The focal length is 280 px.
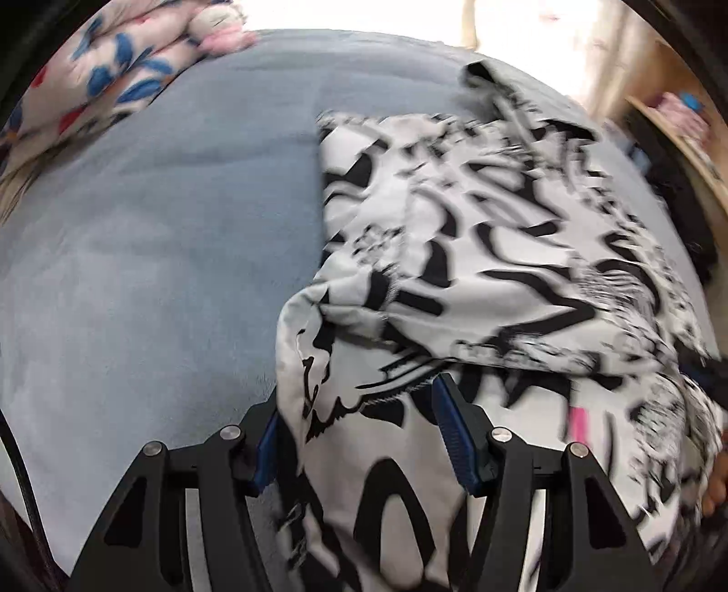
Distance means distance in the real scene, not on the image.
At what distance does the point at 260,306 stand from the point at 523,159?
356mm

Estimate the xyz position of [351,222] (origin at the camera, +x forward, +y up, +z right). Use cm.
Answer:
(18.4, 5.8, -0.8)

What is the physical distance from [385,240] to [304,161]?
0.128 meters

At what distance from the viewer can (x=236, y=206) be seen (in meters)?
0.195

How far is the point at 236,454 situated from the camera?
0.068 metres

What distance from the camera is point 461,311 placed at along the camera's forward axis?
0.499ft

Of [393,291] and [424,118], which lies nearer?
[393,291]

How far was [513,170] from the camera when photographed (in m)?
0.251

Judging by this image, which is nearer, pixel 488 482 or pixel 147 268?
pixel 488 482

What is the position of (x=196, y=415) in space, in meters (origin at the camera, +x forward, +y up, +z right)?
(0.121, -0.057, -0.089)

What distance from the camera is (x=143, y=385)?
122mm

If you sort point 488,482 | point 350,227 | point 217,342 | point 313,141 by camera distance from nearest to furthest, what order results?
point 488,482 < point 217,342 < point 350,227 < point 313,141

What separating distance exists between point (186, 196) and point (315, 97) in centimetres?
24.9

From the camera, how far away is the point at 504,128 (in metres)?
0.311

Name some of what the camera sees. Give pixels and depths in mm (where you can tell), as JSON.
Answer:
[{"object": "blue bed", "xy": [159, 237], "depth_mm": 171}, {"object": "black-and-white garment", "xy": [478, 255], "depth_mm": 180}, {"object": "floral quilt", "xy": [105, 78]}]

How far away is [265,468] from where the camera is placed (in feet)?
0.230

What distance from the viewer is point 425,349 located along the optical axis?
14.6 centimetres

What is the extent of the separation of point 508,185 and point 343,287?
207mm
